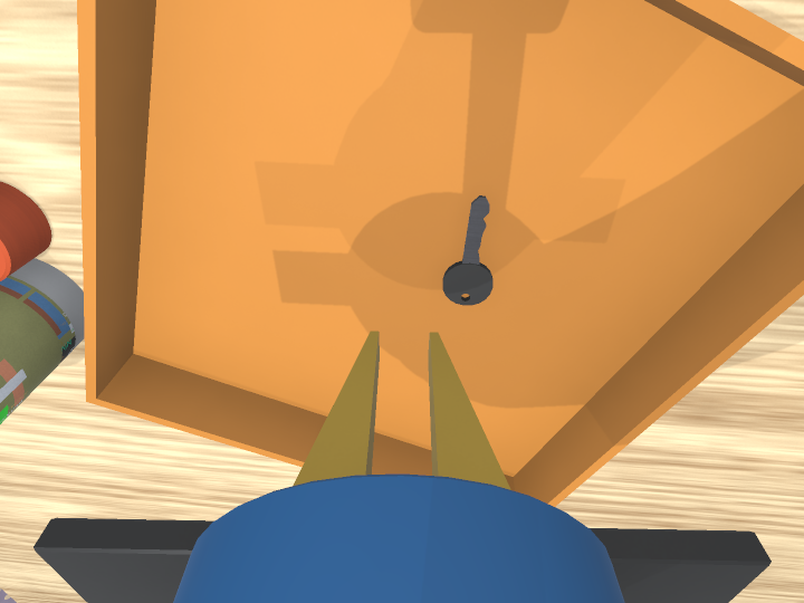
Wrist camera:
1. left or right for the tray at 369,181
Going by the photo, left.
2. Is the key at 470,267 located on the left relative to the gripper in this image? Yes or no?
no
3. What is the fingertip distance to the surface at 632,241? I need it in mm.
Looks like 104 mm.
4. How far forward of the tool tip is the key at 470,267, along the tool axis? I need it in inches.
2.2 in ahead.
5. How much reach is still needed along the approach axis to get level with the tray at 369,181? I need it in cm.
Close to 6.2 cm.
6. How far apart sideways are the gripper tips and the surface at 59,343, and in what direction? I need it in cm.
It's 15.5 cm to the left.
